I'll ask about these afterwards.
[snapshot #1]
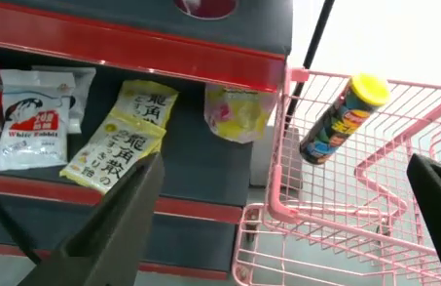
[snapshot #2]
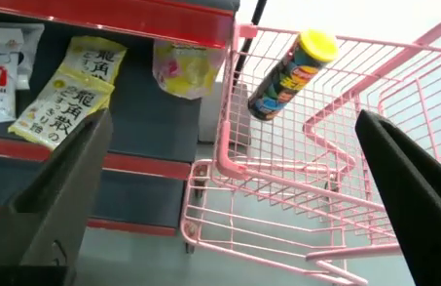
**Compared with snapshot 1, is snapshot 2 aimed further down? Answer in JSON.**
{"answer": "yes"}

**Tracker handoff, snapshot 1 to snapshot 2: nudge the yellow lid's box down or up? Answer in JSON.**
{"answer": "up"}

